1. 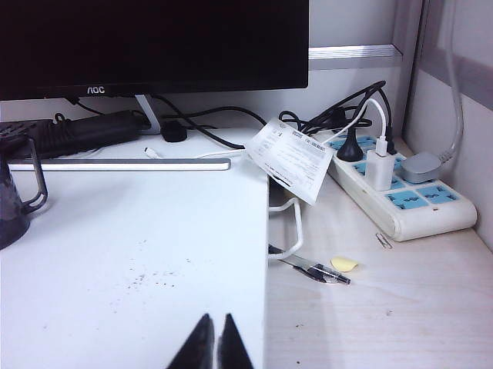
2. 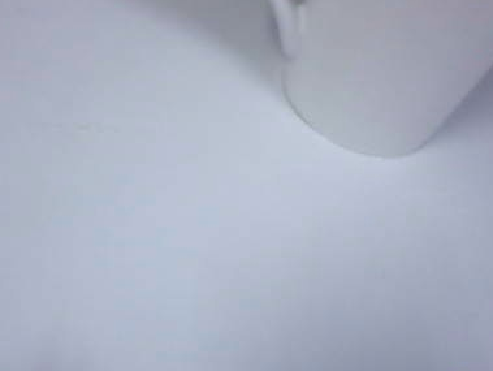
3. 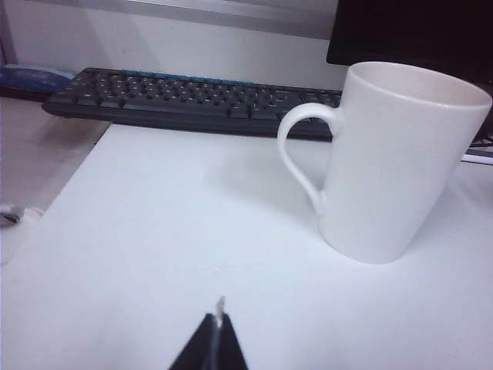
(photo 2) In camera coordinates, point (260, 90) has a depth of 24.5 cm.
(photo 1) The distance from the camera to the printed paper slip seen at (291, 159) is 44.3 cm.
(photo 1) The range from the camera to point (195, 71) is 43.3 cm.
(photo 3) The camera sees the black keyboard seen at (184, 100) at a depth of 41.5 cm.
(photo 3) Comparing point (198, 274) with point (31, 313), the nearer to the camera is point (31, 313).
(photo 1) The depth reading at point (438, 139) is 48.7 cm.
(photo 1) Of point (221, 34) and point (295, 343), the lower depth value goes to point (295, 343).
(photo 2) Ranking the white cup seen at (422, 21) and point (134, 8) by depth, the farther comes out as point (134, 8).
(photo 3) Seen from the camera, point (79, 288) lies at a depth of 20.8 cm.
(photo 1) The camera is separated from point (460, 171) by 42.6 cm.
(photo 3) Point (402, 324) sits 21.5 cm from the camera.
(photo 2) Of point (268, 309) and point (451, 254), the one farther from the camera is point (451, 254).
